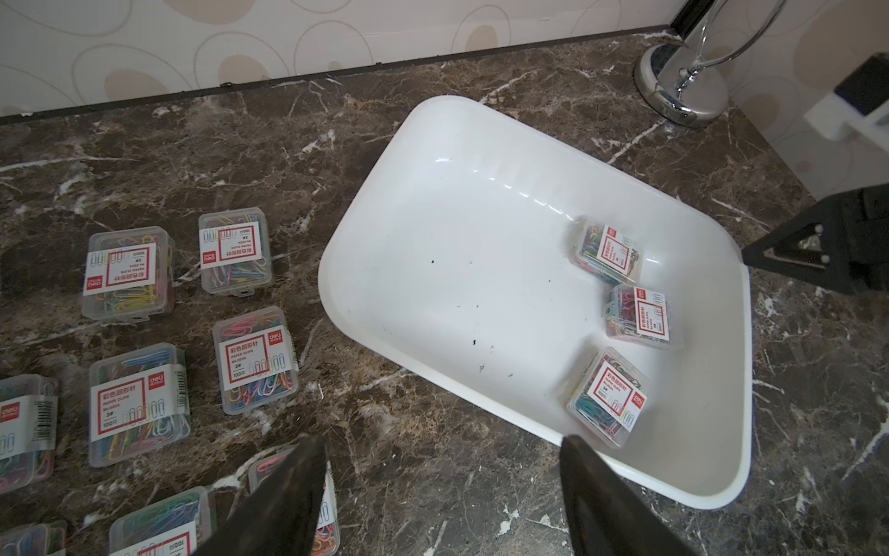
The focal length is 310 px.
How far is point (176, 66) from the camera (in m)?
0.35
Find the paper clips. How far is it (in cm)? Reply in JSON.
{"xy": [637, 315], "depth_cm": 30.7}
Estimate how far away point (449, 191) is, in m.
0.35
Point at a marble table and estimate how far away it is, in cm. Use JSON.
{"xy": [289, 144], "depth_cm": 34.4}
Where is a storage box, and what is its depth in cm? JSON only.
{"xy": [457, 240], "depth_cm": 32.8}
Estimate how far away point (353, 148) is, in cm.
35.7
